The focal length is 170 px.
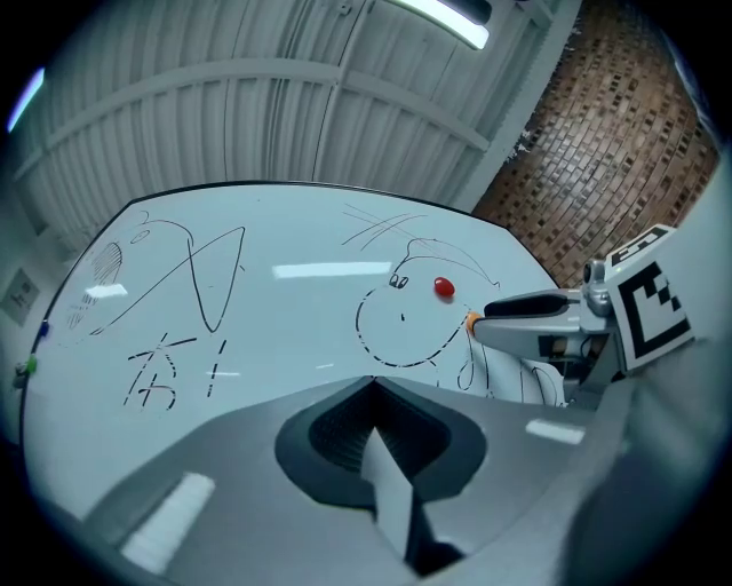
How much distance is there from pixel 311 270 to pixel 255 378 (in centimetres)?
11.7

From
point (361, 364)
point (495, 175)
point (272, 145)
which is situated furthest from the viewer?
point (495, 175)

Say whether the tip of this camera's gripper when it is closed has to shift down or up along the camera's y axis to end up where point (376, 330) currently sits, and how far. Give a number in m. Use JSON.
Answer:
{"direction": "up", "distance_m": 0.019}

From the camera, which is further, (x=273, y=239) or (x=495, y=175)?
(x=495, y=175)

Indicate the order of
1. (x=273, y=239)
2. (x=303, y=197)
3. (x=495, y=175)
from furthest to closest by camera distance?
1. (x=495, y=175)
2. (x=303, y=197)
3. (x=273, y=239)

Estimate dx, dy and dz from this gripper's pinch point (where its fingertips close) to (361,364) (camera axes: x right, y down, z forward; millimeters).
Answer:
(-14, 4, 23)

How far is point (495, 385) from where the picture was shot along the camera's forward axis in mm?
145

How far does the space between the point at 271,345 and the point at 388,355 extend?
9.6 centimetres

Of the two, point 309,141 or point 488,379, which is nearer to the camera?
point 488,379

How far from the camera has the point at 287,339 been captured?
130 millimetres

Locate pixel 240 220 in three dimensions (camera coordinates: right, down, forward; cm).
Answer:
(-18.6, -10.5, 20.6)

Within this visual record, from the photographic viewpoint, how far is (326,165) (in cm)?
120.8

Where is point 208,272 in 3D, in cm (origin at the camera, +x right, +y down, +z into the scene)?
(-17.0, -2.1, 14.4)

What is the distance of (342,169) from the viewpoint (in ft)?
4.148

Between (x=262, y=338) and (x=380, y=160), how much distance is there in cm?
162.4

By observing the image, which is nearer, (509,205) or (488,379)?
(488,379)

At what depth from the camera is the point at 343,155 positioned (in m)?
1.169

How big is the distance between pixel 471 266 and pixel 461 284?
0.070 meters

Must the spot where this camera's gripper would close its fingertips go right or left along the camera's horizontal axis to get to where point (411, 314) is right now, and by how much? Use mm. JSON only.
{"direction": "right", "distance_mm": 36}

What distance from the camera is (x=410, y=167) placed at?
1.336m

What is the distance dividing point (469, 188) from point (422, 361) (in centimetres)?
176.4

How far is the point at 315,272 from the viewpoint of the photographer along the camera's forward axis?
7.08 inches

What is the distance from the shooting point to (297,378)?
114mm

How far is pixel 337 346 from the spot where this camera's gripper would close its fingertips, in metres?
0.044

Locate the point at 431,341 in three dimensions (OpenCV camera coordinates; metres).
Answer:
(0.061, 0.048, 0.162)

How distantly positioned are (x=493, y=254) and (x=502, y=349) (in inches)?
11.46

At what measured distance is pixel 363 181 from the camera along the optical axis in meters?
1.376
